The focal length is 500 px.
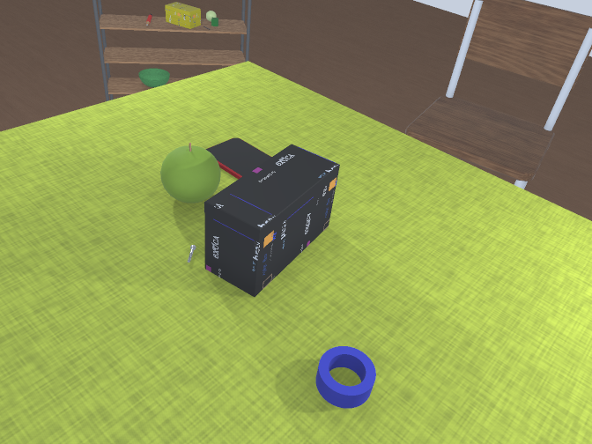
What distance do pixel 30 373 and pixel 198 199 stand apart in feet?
0.843

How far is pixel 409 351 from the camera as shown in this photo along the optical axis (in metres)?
0.475

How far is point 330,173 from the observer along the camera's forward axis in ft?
1.785

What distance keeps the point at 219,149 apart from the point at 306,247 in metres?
0.222

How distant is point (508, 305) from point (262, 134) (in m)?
0.427

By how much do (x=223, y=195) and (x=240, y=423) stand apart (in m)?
0.207

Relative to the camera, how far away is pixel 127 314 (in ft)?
1.559

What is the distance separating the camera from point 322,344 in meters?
0.471

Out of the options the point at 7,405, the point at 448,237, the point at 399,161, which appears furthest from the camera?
the point at 399,161

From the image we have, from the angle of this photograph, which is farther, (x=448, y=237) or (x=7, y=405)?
(x=448, y=237)

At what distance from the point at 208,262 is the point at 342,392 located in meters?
0.196

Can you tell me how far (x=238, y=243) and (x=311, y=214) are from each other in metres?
0.101

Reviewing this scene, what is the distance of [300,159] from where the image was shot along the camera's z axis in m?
0.554

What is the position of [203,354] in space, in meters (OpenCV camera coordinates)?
(-0.082, 0.118, 0.449)

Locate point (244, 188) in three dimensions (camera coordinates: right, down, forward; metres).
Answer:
(-0.051, -0.034, 0.501)

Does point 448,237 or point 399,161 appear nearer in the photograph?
point 448,237

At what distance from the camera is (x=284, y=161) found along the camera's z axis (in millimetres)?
547

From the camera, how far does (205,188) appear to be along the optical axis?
58.8 cm

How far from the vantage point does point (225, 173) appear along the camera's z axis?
2.219ft

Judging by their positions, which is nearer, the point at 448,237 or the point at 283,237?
the point at 283,237

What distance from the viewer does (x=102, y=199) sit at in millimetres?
606

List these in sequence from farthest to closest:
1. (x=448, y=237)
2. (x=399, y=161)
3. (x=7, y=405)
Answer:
(x=399, y=161), (x=448, y=237), (x=7, y=405)

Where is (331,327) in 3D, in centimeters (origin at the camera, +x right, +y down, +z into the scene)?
(3.5, 10.2, 48.9)
